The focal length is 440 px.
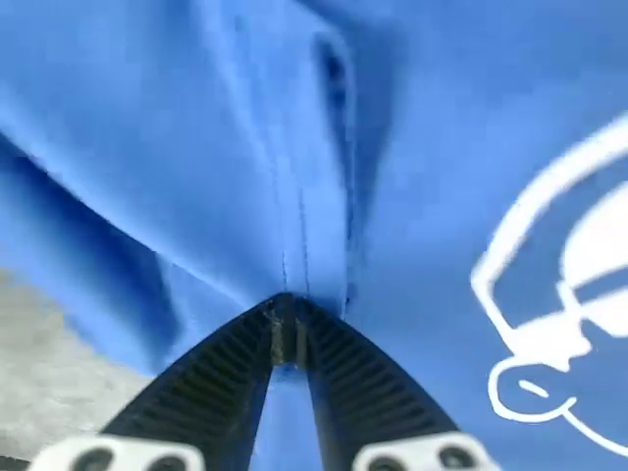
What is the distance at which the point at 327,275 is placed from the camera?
0.125 meters

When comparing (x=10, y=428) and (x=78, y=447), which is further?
(x=10, y=428)

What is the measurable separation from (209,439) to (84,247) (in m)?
0.079

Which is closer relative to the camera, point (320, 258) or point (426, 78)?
point (426, 78)

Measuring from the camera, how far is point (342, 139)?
0.106 meters

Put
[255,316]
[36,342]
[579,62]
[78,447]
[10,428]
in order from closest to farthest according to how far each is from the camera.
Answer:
[78,447], [579,62], [255,316], [36,342], [10,428]

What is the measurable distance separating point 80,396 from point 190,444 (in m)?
0.129

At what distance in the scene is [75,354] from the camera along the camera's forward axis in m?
0.168

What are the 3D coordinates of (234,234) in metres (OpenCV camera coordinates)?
(-0.025, -0.001, 0.124)

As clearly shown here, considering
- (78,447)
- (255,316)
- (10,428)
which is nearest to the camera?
(78,447)

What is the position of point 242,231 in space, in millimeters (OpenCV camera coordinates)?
(-23, -1, 124)

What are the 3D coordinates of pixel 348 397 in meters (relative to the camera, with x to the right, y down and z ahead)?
(0.005, 0.034, 0.093)

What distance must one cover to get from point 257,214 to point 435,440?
0.233ft

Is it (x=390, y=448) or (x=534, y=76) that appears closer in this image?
(x=390, y=448)

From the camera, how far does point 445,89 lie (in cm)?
9.9

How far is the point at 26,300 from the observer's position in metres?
0.155

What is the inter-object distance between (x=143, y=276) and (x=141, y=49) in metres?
0.069

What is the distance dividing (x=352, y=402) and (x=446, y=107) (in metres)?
0.068

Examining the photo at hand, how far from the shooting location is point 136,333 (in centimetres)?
14.3

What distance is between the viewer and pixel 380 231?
11.8 centimetres

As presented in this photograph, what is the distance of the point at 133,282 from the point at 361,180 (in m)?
0.080

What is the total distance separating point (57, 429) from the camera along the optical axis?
19.5cm

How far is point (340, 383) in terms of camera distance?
0.317ft
